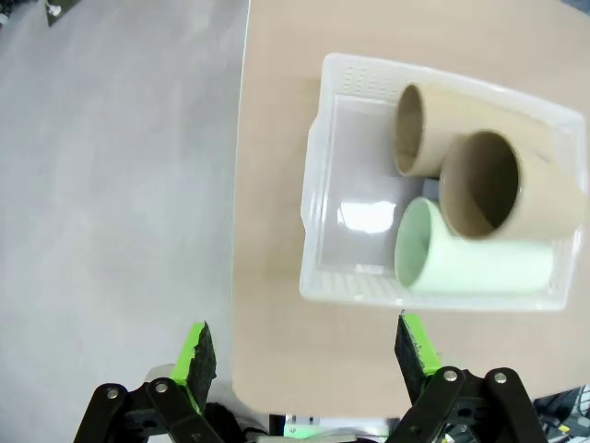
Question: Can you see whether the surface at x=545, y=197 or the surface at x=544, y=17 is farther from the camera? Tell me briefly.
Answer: The surface at x=544, y=17 sits farther back.

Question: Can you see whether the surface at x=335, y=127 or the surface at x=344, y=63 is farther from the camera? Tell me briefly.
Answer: The surface at x=335, y=127 sits farther back.

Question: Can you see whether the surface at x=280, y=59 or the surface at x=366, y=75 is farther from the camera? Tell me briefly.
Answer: The surface at x=280, y=59 sits farther back.

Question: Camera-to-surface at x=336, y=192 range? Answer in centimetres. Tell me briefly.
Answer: About 34.5 centimeters.

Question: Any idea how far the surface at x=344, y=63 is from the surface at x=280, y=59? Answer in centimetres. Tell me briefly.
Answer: Just about 9.5 centimeters.

